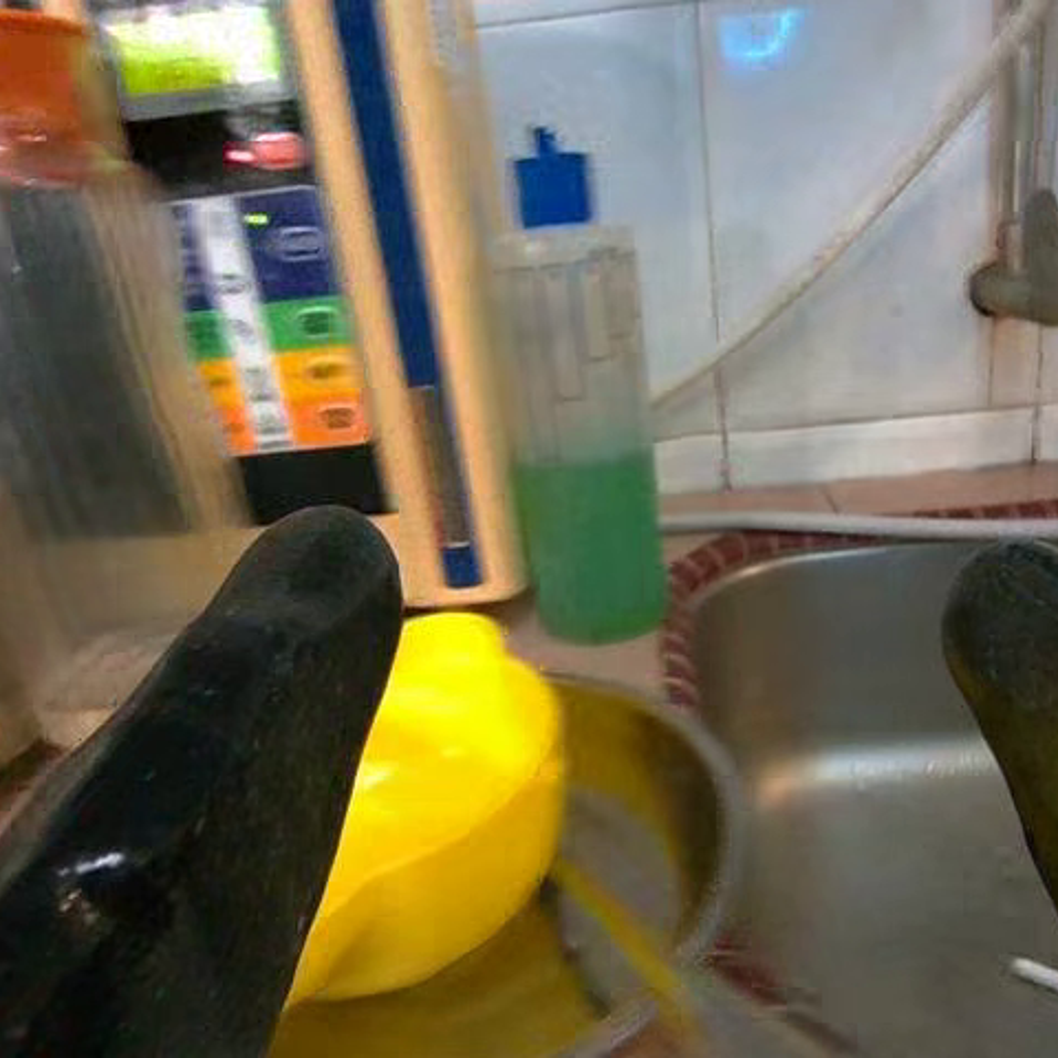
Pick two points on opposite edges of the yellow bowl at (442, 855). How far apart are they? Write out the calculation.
Actual size ≈ 9.5 cm
Opposite edges: (403, 985), (506, 650)
Size in pixels = √((506 - 403)² + (985 - 650)²) = 350 px
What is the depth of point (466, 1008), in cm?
19.8
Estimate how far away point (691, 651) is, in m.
0.394
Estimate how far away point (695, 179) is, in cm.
49.5
